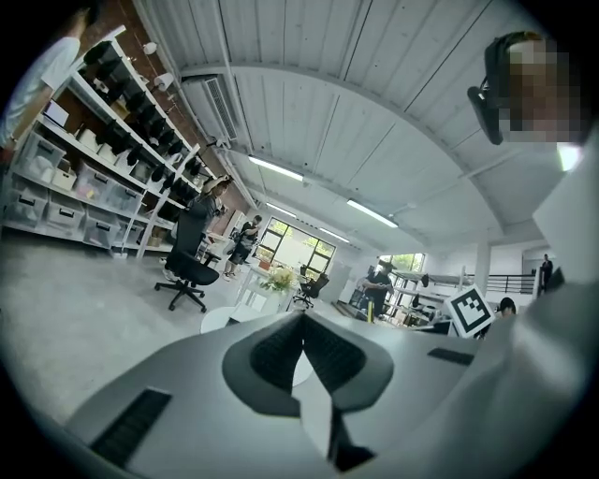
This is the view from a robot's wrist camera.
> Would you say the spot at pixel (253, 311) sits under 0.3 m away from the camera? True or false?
False
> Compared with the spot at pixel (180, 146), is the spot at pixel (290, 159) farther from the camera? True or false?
True
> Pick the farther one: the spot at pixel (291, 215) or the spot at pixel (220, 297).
The spot at pixel (291, 215)
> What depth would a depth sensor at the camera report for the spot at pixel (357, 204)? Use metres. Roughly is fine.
2.5 m
